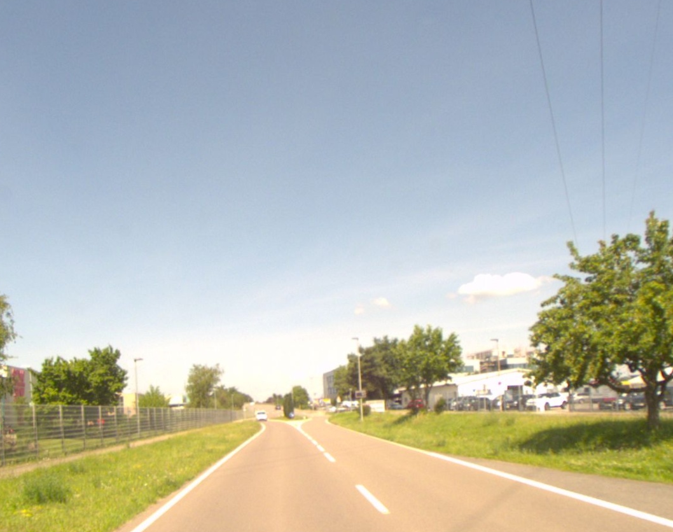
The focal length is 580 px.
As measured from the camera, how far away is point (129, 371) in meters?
50.7

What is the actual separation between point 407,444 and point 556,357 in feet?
32.2

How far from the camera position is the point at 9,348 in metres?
25.1

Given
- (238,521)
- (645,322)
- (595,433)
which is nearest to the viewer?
(238,521)

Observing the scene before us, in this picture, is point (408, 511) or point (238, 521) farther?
point (408, 511)

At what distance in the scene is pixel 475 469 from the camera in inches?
563

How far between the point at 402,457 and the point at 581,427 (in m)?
5.59

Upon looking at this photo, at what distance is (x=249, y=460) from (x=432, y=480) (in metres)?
7.70

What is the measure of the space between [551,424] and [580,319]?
774 cm

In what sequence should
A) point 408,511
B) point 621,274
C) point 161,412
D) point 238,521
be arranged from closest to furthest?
point 238,521 < point 408,511 < point 621,274 < point 161,412

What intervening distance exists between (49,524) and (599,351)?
13092 mm

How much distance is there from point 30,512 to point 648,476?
11946 mm

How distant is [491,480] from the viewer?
1226 centimetres

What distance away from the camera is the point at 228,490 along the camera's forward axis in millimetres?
11351

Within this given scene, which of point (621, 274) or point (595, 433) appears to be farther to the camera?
point (595, 433)

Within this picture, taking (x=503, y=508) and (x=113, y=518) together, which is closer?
(x=113, y=518)

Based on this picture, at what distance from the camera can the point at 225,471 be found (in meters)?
15.0

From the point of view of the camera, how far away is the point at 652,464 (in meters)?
13.2

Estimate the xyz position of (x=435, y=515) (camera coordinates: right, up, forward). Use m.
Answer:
(1.50, -3.75, 8.34)

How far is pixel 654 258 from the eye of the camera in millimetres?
15981

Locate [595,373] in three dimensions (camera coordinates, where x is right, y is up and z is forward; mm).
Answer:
(6340, -2743, 14852)

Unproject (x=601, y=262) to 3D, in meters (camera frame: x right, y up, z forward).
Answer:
(7.24, -0.10, 17.44)

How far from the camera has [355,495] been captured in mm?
10351
